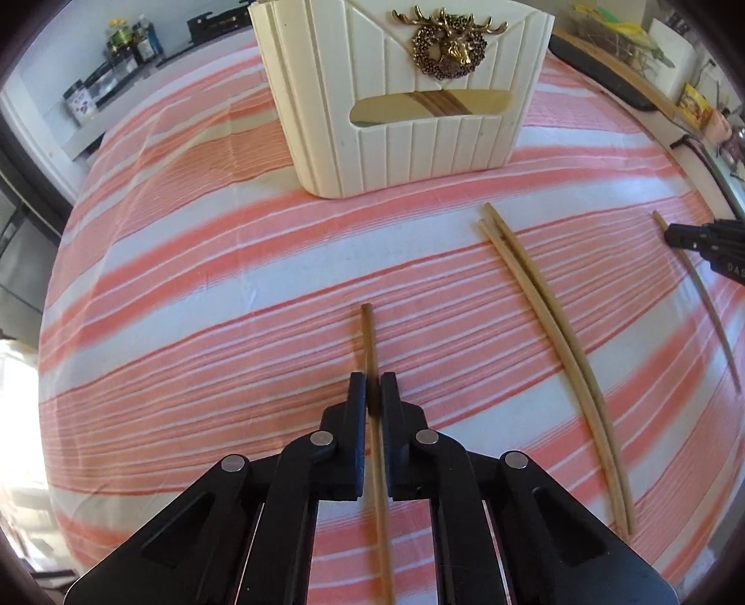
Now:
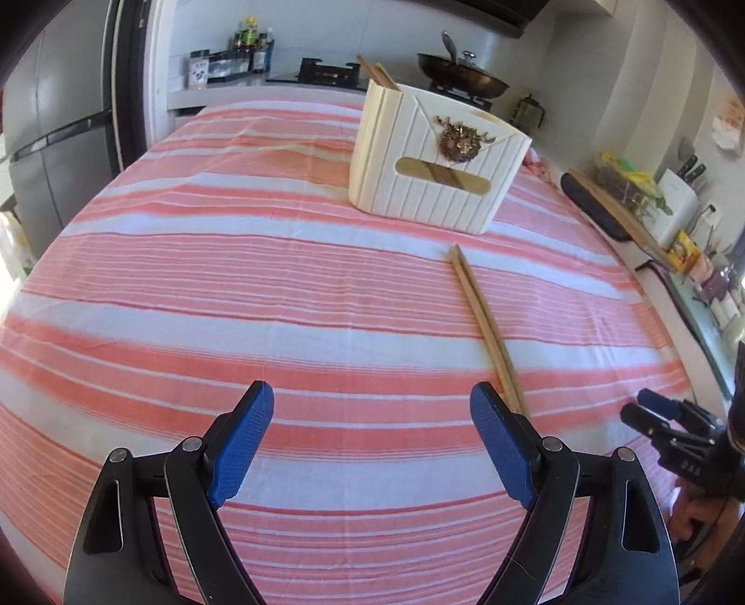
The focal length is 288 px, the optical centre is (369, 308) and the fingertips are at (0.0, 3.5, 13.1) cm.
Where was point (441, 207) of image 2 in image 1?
[445, 149]
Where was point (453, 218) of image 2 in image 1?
[466, 158]
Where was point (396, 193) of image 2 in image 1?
[369, 157]
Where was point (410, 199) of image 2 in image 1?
[395, 156]
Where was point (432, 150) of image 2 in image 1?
[405, 71]
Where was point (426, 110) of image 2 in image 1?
[367, 8]
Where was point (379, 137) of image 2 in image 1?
[299, 83]
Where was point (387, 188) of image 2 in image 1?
[352, 155]
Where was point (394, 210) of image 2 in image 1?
[376, 179]
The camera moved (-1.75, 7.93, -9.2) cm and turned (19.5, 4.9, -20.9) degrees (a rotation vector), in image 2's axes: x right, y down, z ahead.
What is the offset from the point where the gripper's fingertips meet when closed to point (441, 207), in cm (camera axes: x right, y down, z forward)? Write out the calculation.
Same point in image 1: (445, 149)
Lens distortion: noticeable, but triangulation still works here
Without the rotation = (445, 149) rotated by (-19.5, -4.9, 20.9) degrees = (442, 288)
Parallax in y = 288 - 207 = 81 px
Pixels from centre = 288 - 308 = -20 px
Depth = (focal length * move down - pixels from centre * move ahead) / parallax = (288 * 7.93 - (-20) * (-9.2)) / 81 = (2283.84 - 184) / 81 = 2099.84 / 81 = 25.9 cm
Right of the camera ≈ 6.9 cm
Down from the camera ≈ -9.7 cm
From the fingertips = (right, down, depth) - fingertips = (6.9, -9.7, 25.9) - (0.0, 3.5, 13.1) = (6.9, -13.2, 12.8) cm
If I closed now, would that point be between the fingertips? no
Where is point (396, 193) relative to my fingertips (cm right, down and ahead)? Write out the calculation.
Same point in image 1: (369, 157)
Lens distortion: noticeable, but triangulation still works here
Without the rotation = (369, 157) rotated by (-19.5, -4.9, 20.9) degrees = (378, 269)
Parallax in y = 269 - 193 = 76 px
Pixels from centre = 269 - 308 = -39 px
Depth = (focal length * move down - pixels from centre * move ahead) / parallax = (288 * 7.93 - (-39) * (-9.2)) / 76 = (2283.84 - 358.8) / 76 = 1925.04 / 76 = 25.3 cm
Right of the camera ≈ 2.4 cm
Down from the camera ≈ -10.7 cm
From the fingertips = (right, down, depth) - fingertips = (2.4, -10.7, 25.3) - (0.0, 3.5, 13.1) = (2.4, -14.2, 12.2) cm
If I closed now, would that point be between the fingertips? no
